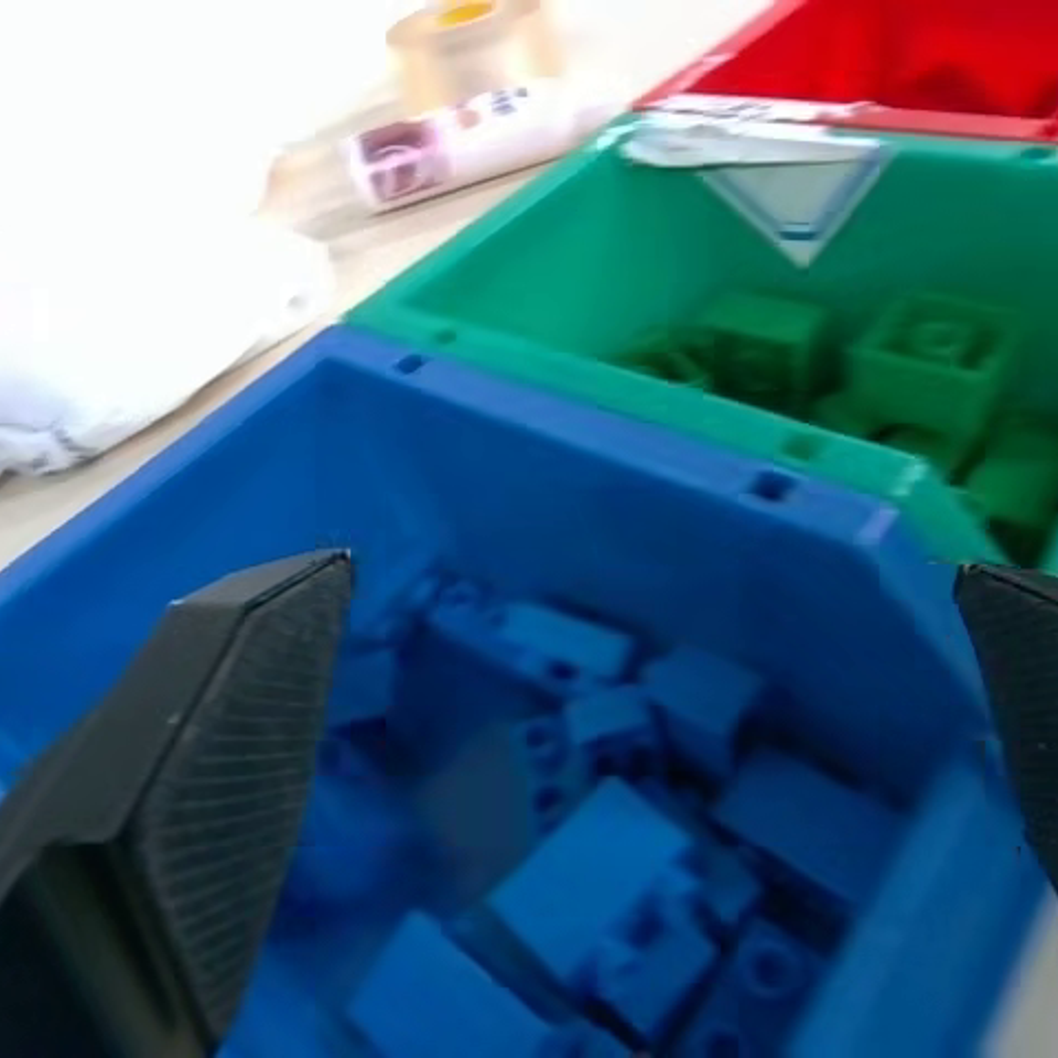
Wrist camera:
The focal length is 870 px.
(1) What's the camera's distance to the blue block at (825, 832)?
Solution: Roughly 158 mm from the viewpoint.
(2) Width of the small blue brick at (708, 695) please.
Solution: 22 mm
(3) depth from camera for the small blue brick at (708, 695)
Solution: 174 mm, roughly.
